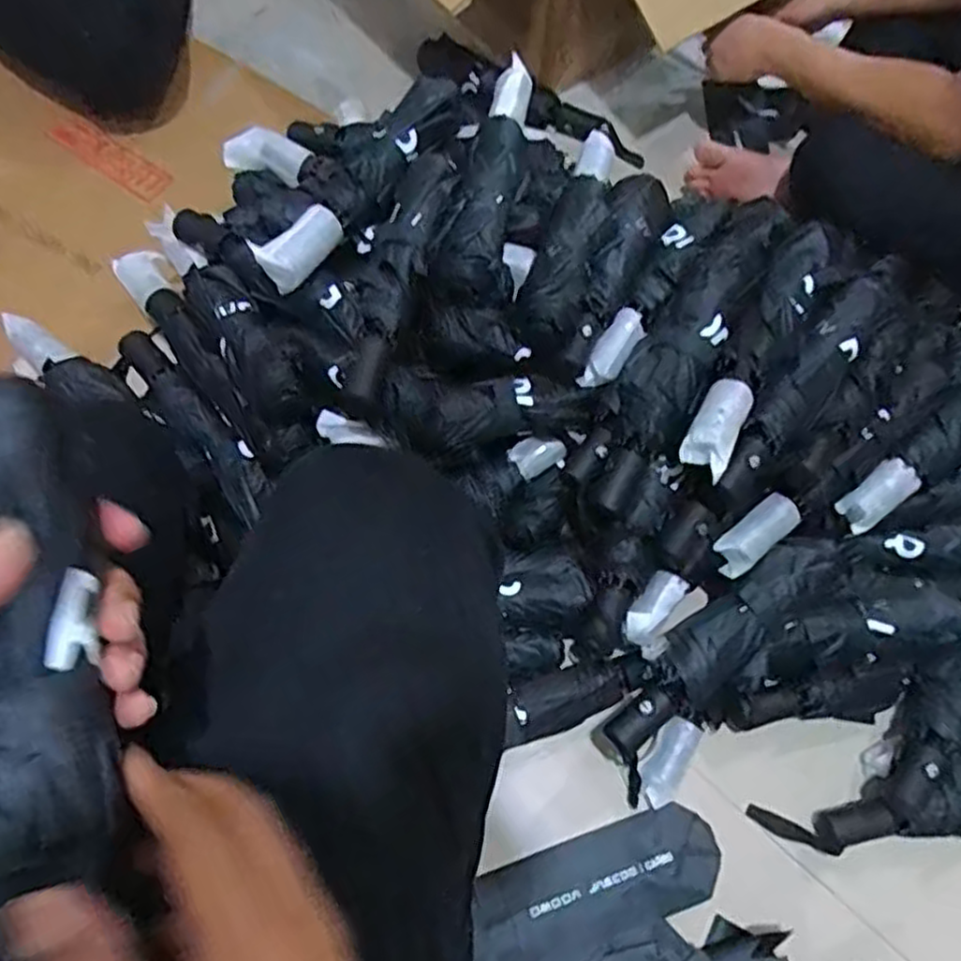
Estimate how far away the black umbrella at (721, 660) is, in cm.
65.4
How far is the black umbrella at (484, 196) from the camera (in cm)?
70.3
